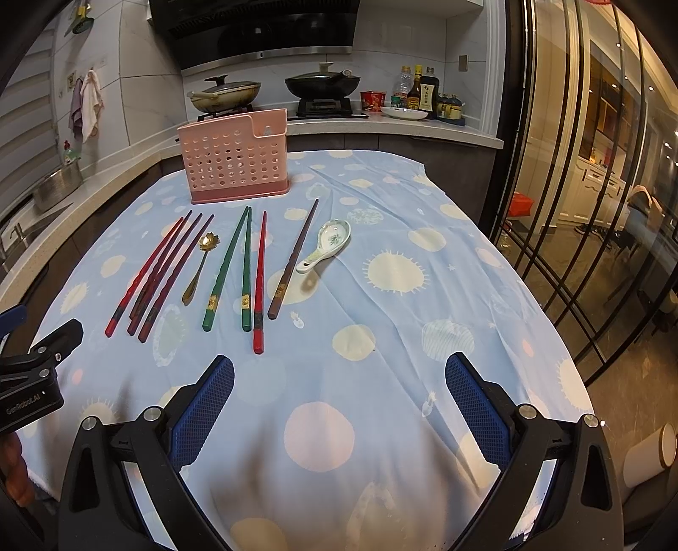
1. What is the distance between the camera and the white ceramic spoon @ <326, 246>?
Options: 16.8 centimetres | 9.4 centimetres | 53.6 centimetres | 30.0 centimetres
30.0 centimetres
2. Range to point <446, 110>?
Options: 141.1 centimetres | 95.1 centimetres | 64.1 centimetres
95.1 centimetres
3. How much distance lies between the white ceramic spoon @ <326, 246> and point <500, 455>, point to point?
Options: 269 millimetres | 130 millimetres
269 millimetres
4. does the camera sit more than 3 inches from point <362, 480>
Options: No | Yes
Yes
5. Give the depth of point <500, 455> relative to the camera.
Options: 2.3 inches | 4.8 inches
2.3 inches
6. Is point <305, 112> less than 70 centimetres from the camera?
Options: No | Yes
No
